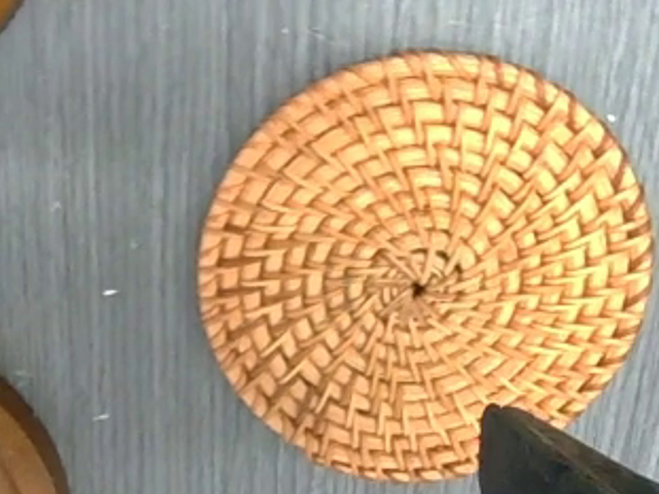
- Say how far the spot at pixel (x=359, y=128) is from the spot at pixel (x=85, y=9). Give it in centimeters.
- 6.6cm.
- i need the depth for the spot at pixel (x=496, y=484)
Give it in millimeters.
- 140mm.
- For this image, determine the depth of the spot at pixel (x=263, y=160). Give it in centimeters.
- 21.0cm.
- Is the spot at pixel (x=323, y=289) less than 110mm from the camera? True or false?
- False.
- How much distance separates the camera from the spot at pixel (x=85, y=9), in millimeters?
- 203mm.
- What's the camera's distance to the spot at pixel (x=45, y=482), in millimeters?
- 225mm.
